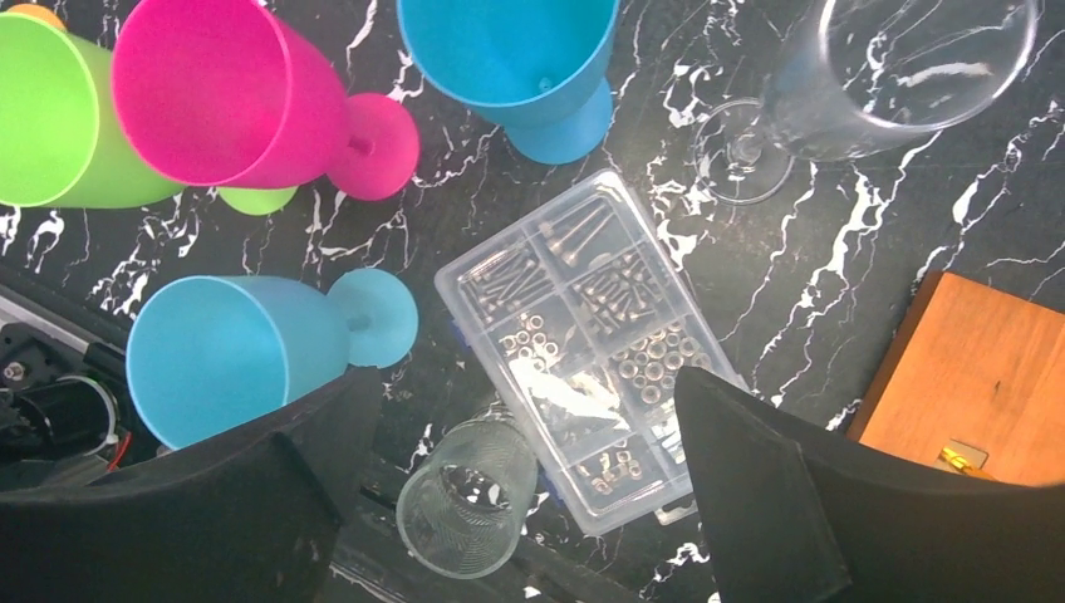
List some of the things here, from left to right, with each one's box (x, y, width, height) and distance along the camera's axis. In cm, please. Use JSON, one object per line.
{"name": "clear glass cup", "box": [397, 417, 141, 162], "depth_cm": 31.3}
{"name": "clear plastic organizer box", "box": [436, 171, 310, 364], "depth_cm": 34.2}
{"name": "wooden box", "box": [848, 273, 217, 212], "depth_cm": 32.6}

